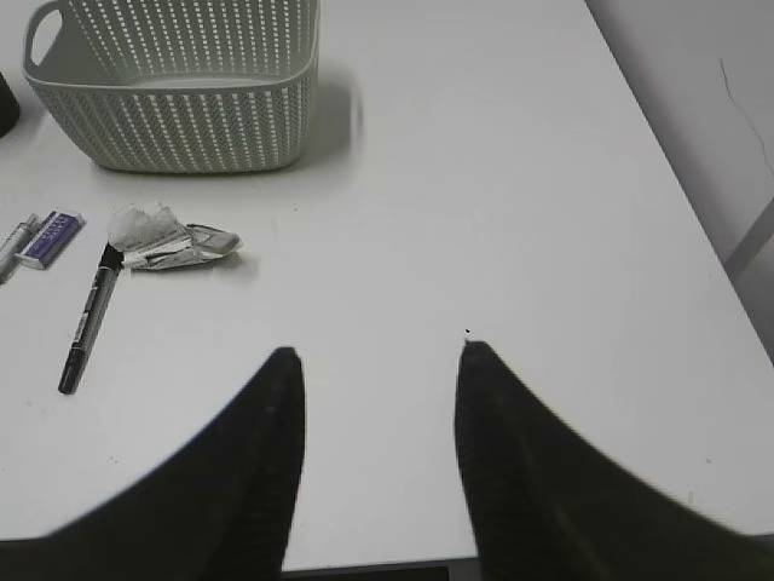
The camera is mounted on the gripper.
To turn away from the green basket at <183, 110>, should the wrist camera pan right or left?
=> right
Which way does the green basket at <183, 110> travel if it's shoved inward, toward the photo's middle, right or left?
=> right
